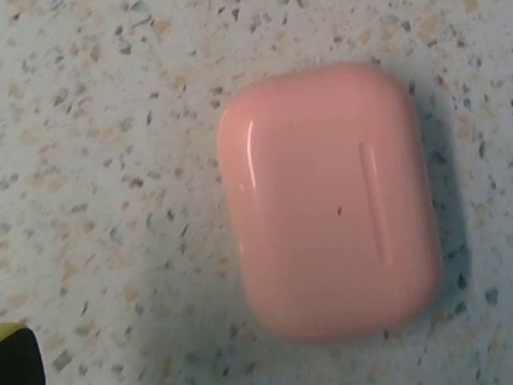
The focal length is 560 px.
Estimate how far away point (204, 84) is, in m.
0.130
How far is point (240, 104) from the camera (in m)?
0.118
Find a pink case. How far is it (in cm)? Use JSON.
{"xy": [321, 156], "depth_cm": 11.5}
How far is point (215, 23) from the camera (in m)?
0.130
